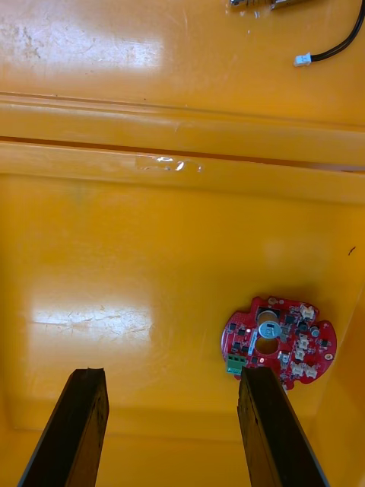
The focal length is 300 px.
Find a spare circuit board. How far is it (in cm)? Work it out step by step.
Location: (279, 342)
Edge pixels: (222, 330), (334, 355)
Size in the image = √((334 − 222)² + (355 − 330)²) = 115 px
Physical size ≈ 9.2 cm
Distance from the camera = focal length × physical size ÷ size in the image = 300 × 9.2 ÷ 115 = 24.0 cm
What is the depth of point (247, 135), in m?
0.135
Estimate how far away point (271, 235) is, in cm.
22.1
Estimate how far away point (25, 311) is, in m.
0.249
